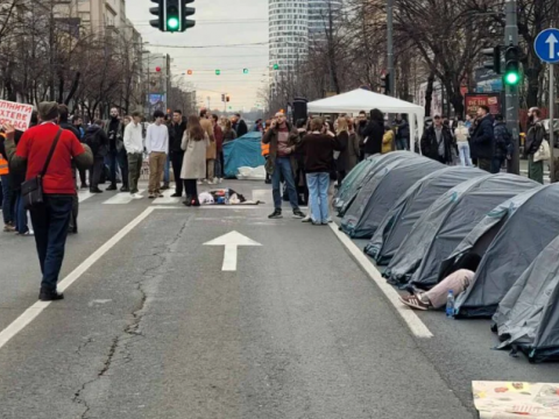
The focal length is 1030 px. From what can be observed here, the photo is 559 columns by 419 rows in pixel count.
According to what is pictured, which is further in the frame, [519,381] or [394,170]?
[394,170]

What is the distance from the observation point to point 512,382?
6.54 meters

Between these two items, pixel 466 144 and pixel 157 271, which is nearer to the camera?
pixel 157 271

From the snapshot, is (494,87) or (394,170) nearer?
(394,170)

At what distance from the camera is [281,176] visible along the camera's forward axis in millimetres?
17944

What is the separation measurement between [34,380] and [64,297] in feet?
10.9

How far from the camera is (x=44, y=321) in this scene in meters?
8.69

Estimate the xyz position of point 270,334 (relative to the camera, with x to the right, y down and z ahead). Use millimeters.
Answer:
(-69, 994, 8149)

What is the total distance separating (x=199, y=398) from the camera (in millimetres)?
6197

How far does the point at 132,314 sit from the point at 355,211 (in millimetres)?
7733

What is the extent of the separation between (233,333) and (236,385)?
1.67 meters

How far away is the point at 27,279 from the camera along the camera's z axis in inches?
435

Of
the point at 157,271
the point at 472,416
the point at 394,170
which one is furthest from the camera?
the point at 394,170

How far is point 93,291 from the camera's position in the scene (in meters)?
10.3

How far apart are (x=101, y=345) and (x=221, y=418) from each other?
223 cm

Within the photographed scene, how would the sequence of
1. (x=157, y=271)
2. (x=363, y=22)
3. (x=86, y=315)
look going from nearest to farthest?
(x=86, y=315), (x=157, y=271), (x=363, y=22)

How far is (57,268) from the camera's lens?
9.67m

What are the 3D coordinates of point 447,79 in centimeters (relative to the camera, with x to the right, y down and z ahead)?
(725, -560, 4448)

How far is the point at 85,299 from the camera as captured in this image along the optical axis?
9.80 metres

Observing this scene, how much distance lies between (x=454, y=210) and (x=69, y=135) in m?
3.99

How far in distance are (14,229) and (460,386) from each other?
34.9ft

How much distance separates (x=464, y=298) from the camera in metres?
9.01

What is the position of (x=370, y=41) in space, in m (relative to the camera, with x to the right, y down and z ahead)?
(3.82, -7.03, 42.98)
